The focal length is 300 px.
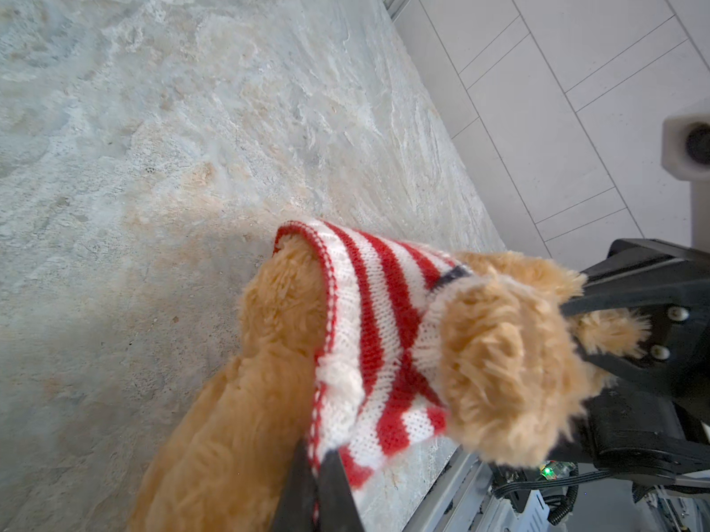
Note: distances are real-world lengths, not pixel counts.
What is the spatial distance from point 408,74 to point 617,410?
60.0 centimetres

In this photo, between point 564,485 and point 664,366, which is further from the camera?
point 564,485

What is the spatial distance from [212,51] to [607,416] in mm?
533

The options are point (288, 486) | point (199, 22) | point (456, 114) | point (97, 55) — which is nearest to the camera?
point (288, 486)

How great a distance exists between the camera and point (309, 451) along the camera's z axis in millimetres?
78

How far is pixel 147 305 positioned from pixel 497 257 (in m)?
0.21

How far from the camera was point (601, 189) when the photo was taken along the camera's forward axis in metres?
0.58

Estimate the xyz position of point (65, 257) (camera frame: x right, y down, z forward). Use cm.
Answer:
(-17.1, -0.5, 15.4)

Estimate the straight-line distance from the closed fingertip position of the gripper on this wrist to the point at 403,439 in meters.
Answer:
0.03

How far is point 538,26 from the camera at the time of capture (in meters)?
0.60

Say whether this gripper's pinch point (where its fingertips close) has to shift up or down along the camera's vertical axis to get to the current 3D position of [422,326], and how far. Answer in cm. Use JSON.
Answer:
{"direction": "up", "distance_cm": 3.6}

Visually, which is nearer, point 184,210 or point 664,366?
point 664,366

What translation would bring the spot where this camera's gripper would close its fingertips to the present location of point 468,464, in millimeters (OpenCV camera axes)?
(132, 142, 235)

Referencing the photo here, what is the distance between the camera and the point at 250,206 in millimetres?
256

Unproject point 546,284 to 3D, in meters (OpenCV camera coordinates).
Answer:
(0.098, 0.010, 0.170)

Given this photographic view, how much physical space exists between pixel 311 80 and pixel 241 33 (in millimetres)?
95

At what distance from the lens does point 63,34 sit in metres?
0.20

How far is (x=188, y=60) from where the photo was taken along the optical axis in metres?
0.27

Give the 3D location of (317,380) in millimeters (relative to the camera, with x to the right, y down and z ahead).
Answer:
(-11, 30, 82)

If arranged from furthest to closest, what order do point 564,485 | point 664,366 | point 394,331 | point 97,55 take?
point 564,485 > point 97,55 > point 664,366 > point 394,331

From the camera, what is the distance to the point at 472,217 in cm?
58.1

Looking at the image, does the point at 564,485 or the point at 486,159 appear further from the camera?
the point at 486,159

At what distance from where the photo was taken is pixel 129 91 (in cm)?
21.8

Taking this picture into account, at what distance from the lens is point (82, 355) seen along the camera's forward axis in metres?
0.14

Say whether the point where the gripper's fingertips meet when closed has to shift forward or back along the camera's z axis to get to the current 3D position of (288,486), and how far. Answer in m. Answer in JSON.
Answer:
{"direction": "back", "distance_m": 0.022}

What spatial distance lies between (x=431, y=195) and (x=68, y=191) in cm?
45.4

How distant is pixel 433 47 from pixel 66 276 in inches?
31.12
